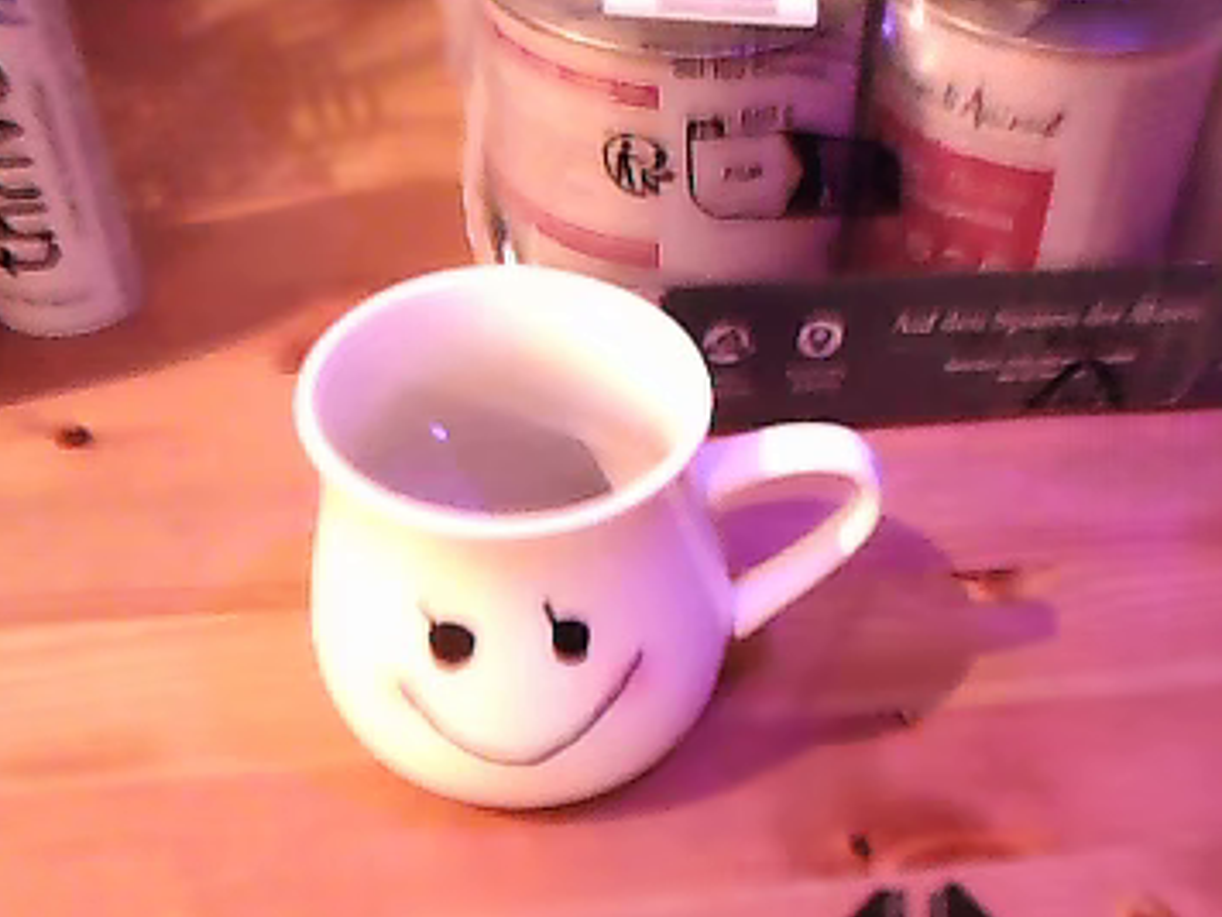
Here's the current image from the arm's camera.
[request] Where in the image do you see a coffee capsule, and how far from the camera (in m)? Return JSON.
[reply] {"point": null, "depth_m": null}
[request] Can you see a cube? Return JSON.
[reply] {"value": false}
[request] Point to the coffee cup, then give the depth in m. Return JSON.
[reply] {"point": [513, 585], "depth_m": 0.295}
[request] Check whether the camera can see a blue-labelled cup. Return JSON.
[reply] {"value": false}
